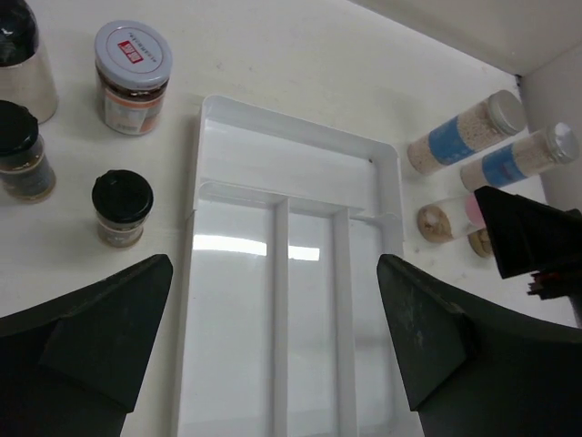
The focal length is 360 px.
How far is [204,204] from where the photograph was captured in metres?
0.381

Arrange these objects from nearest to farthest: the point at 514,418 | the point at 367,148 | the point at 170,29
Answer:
the point at 514,418 < the point at 170,29 < the point at 367,148

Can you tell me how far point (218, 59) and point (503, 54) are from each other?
2.145ft

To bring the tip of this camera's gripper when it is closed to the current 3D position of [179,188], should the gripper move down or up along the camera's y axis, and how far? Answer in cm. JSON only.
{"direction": "up", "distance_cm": 5.5}

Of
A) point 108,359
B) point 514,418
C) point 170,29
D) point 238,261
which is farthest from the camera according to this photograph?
point 170,29

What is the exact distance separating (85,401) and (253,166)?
35.5 centimetres

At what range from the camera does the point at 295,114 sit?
47.5 centimetres

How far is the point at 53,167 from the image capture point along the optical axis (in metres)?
0.330

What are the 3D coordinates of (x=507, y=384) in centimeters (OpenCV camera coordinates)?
(4.0, 2.9, 6.3)

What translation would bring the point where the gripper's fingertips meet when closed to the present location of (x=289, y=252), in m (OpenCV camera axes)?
(0.010, 0.014, 0.230)

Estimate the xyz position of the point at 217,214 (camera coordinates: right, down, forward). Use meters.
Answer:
(-0.072, -0.010, 0.385)

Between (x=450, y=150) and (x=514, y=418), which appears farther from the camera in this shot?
(x=450, y=150)

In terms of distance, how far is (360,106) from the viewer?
0.534 meters

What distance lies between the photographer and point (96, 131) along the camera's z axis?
356 millimetres

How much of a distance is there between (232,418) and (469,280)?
15.81 inches

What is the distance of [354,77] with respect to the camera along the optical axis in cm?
54.6

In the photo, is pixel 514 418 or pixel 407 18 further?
pixel 407 18

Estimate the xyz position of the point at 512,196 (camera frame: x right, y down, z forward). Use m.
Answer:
(0.183, -0.022, 0.281)

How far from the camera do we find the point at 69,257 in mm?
317

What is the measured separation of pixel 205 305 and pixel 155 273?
0.231 metres

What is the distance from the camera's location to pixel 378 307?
1.474 feet

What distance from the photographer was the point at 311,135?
452 millimetres

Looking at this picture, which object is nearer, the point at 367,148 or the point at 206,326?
the point at 206,326

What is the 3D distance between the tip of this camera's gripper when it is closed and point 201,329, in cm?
22.9

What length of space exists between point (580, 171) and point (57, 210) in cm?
89.0

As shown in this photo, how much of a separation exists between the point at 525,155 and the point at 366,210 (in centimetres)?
25.0

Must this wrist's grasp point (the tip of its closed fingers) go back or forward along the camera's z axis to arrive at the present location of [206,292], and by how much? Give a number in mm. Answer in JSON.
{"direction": "forward", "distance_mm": 209}
